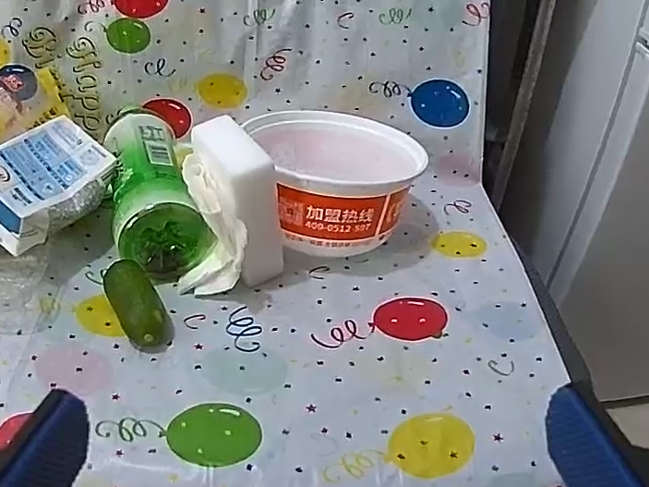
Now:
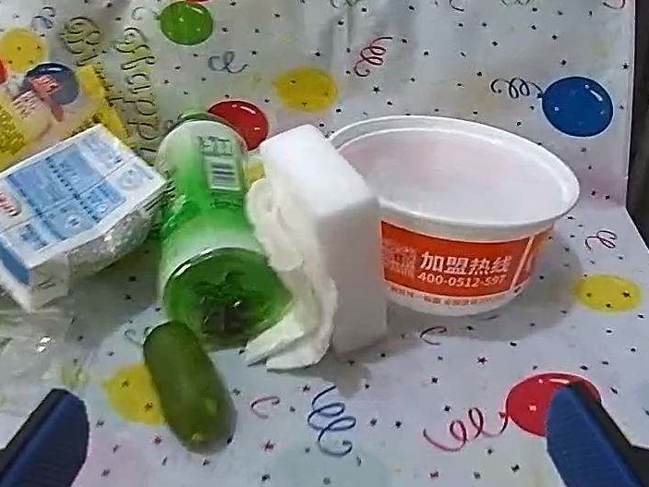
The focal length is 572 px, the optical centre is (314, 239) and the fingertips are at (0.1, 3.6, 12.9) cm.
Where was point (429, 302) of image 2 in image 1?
[314, 245]
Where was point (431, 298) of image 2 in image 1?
[315, 242]
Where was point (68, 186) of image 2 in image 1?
[43, 161]
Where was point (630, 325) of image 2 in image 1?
[474, 266]
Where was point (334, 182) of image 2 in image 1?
[244, 153]
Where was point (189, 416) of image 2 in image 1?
[141, 323]
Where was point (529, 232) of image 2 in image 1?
[386, 191]
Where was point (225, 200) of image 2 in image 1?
[163, 171]
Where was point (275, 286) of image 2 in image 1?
[201, 230]
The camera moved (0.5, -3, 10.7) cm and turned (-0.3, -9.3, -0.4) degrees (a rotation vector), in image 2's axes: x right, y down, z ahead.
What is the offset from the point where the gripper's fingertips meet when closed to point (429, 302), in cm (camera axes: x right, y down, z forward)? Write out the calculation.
In image 1: (314, 245)
Lens distortion: small
Corrected for the turn = (314, 245) rotated by (0.3, 9.3, 0.4) degrees = (408, 242)
Parallax in y = 242 − 302 = -60 px
Pixels from centre = 242 − 239 = 3 px
Depth = (focal length × move down − pixels from centre × move ahead) / parallax = (572 × (-3) − 3 × 10.7) / (-60) = (-1716 − 32.1) / (-60) = -1748.1 / (-60) = 29.1 cm
Right of the camera ≈ 6.0 cm
Down from the camera ≈ 3.3 cm
Offset = (right, down, depth) − fingertips = (6.0, 3.3, 29.1) − (0.1, 3.6, 12.9) = (5.9, -0.3, 16.2) cm
Is that point where the fingertips would close? no
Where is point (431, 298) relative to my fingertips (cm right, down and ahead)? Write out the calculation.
In image 1: (315, 242)
Lens distortion: small
Corrected for the turn = (315, 242) rotated by (0.3, 9.3, 0.4) degrees = (409, 239)
Parallax in y = 239 − 298 = -59 px
Pixels from centre = 239 − 239 = 0 px
Depth = (focal length × move down − pixels from centre × move ahead) / parallax = (572 × (-3) − 0 × 10.7) / (-59) = (-1716 − 0) / (-59) = -1716 / (-59) = 29.1 cm
Right of the camera ≈ 6.1 cm
Down from the camera ≈ 3.1 cm
Offset = (right, down, depth) − fingertips = (6.1, 3.1, 29.1) − (0.1, 3.6, 12.9) = (6.0, -0.5, 16.2) cm
Is that point where the fingertips would close? no
